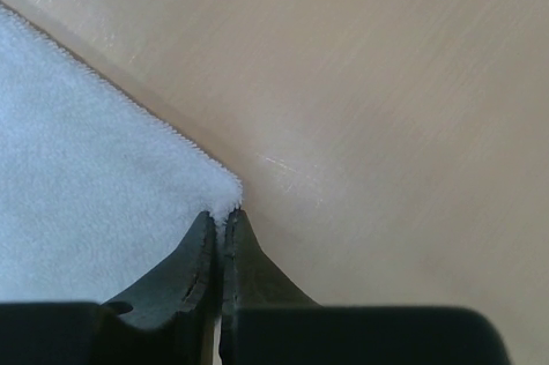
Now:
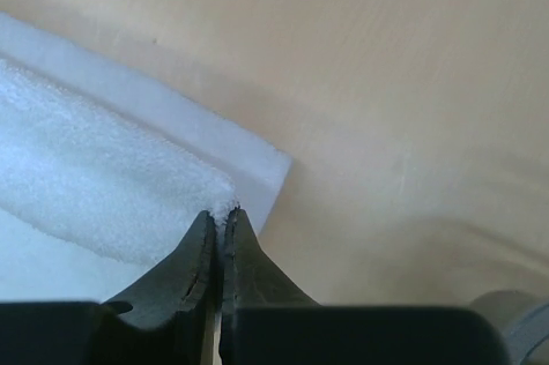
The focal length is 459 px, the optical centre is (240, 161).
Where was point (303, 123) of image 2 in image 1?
out of view
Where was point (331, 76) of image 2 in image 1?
hidden
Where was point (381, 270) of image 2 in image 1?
out of view
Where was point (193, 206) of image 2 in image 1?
moved
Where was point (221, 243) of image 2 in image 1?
on the gripper
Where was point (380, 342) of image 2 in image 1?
on the gripper
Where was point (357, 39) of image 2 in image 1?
hidden
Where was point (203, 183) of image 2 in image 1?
moved
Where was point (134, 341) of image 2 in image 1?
on the gripper
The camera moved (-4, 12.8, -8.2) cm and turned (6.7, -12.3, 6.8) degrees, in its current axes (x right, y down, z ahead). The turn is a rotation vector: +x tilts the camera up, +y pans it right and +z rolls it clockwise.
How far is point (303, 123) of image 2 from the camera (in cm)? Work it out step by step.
In image 1: out of view, so can't triangulate
Depth by eye ≈ 24.0 cm
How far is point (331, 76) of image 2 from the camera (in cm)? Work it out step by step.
In image 1: hidden, so can't triangulate
Depth by eye ≈ 23.8 cm
